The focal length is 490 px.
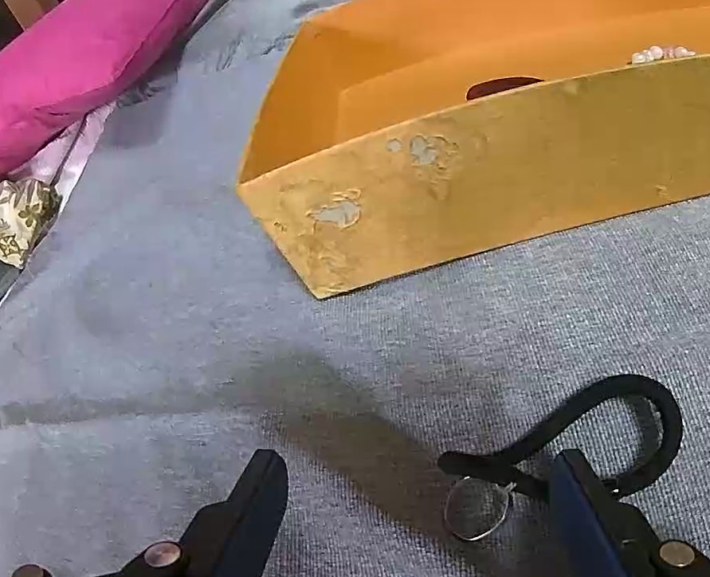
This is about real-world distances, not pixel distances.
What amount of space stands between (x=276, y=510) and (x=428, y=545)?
0.044 metres

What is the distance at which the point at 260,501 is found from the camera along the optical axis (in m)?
0.096

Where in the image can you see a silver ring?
[476, 509]

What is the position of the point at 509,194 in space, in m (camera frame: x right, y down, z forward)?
(0.051, -0.032, 0.157)

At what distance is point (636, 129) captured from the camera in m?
0.133

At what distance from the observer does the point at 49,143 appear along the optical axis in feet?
1.694

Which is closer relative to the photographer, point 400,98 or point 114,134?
point 400,98

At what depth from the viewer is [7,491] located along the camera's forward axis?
0.214m

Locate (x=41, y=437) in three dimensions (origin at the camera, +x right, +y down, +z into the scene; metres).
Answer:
(-0.180, 0.077, 0.226)

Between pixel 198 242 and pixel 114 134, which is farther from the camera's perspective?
pixel 114 134

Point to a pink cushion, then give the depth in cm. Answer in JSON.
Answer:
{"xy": [89, 55], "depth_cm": 35.7}

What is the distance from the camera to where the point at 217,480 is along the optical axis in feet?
0.528

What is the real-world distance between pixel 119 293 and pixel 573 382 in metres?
0.260

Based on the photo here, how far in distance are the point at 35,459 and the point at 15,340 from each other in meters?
0.151

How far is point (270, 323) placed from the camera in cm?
20.4

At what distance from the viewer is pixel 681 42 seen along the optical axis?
0.221m

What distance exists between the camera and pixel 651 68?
11.6 centimetres

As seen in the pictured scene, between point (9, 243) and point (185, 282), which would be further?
point (9, 243)

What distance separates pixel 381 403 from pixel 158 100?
46.7 cm

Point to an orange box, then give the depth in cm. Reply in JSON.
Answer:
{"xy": [574, 176], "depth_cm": 14.9}
